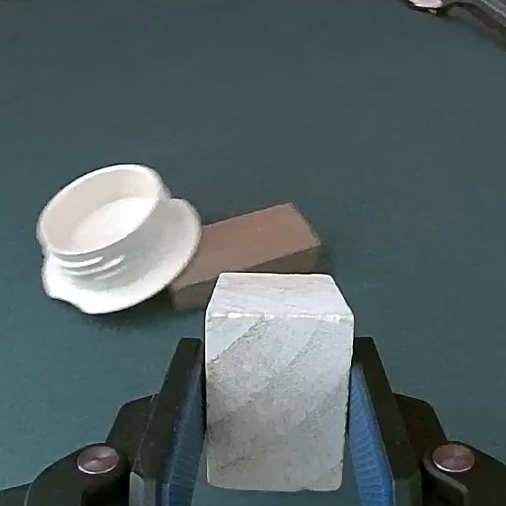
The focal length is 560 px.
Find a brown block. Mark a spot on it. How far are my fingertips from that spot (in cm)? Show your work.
Where the fingertips would meet: at (280, 354), depth ≈ 13.1 cm
Brown block: at (275, 240), depth ≈ 21.2 cm
Ahead = object depth − fingertip depth = 21.2 − 13.1 = 8.1 cm
Right of the fingertips ≈ -0.2 cm
Down from the fingertips ≈ -2.3 cm
Straight-line distance = √(ahead² + right² + down²) = √(8.1² + (-0.2)² + (-2.3)²) = 8.4 cm
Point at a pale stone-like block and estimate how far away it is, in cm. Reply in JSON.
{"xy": [275, 333], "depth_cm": 10.7}
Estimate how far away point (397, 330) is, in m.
0.200
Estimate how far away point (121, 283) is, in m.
0.190
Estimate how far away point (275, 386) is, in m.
0.108
